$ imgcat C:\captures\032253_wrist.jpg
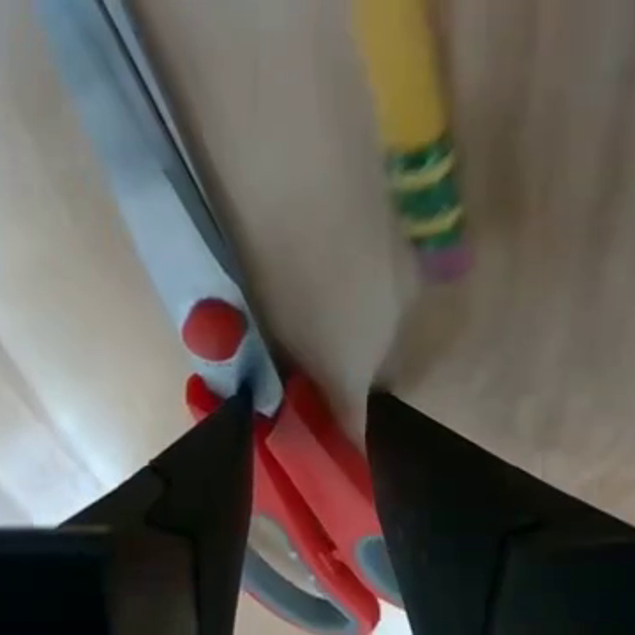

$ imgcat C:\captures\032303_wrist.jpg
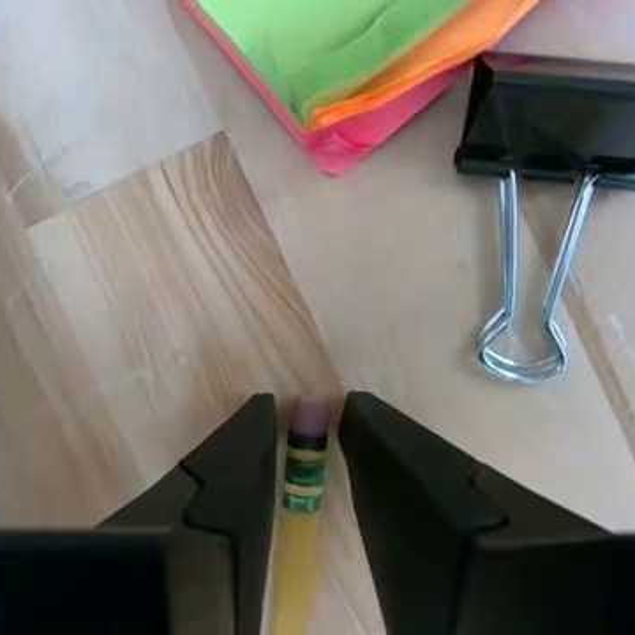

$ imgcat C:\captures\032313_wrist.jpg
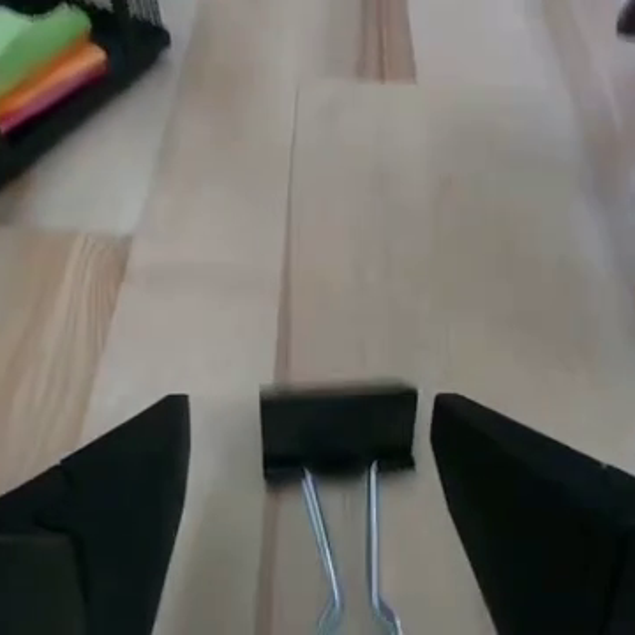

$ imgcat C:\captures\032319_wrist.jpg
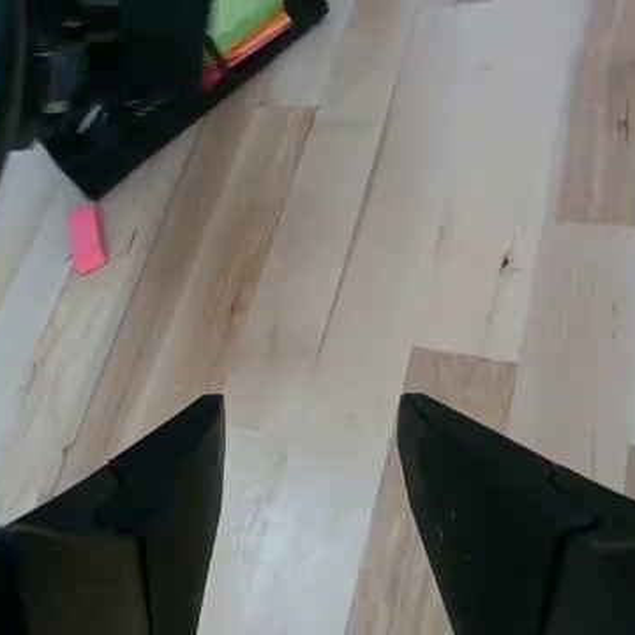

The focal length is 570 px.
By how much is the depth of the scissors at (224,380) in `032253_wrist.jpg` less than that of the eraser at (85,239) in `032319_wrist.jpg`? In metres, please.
0.258 meters.
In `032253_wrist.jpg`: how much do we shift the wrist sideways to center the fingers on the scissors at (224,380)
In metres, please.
Left 0.017 meters.
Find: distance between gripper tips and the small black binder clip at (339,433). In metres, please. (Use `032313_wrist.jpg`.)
0.018 meters.
